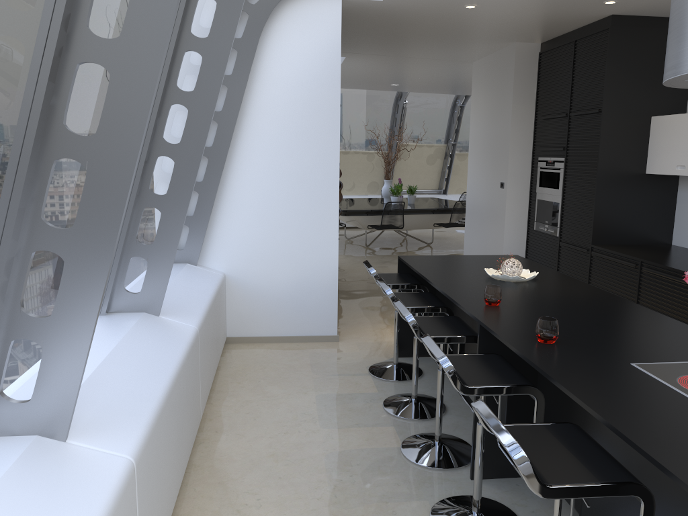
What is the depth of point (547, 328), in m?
2.56
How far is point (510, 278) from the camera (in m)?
3.95
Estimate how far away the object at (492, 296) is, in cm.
325.4
